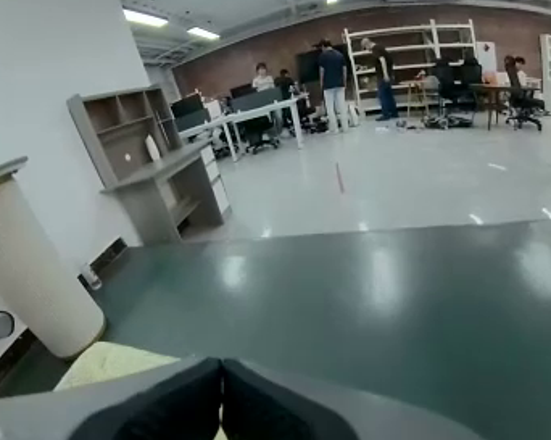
**What's the depth of point (42, 203) in this frame? Answer in a sentence.**
Measured from the camera, point (42, 203) is 934 millimeters away.

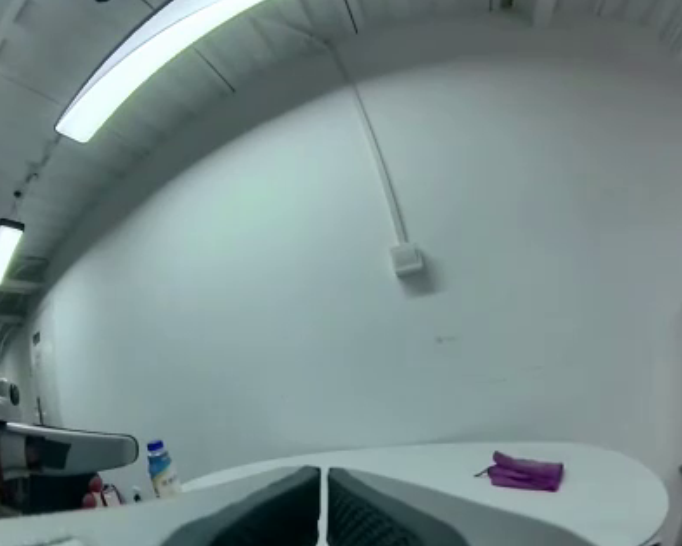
**What's the depth of point (557, 279) in this frame? Answer in a sentence.**
Measured from the camera, point (557, 279) is 718 millimeters away.

